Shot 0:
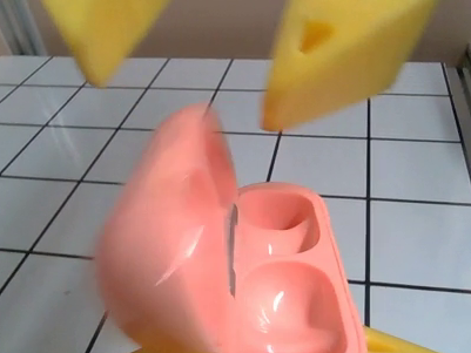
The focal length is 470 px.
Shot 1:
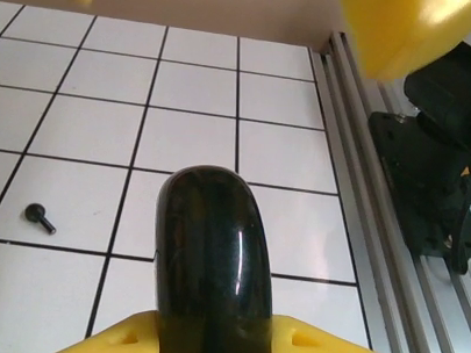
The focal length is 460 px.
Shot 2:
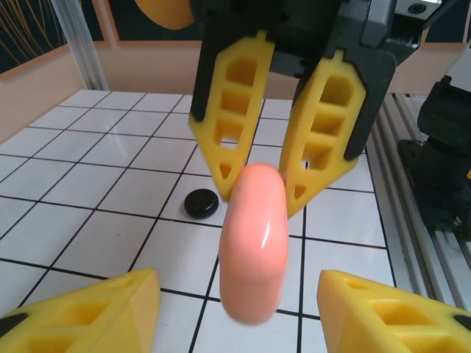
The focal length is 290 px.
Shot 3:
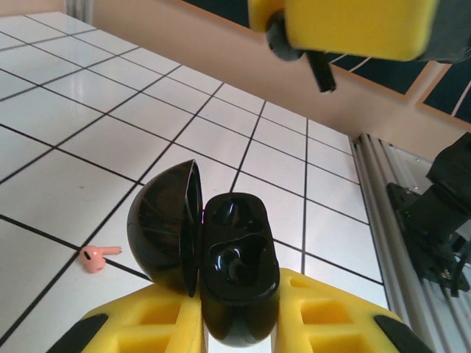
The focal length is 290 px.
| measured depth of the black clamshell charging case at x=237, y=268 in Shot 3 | 3.1 inches. |
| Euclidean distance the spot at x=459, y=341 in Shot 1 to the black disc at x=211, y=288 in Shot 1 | 13.7 inches. |
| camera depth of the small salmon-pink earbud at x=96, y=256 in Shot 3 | 9.1 inches. |
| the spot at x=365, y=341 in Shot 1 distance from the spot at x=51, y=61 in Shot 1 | 17.5 inches. |
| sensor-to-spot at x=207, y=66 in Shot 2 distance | 4.2 inches. |
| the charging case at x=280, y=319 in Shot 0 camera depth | 2.9 inches. |
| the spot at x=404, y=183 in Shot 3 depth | 21.7 inches. |
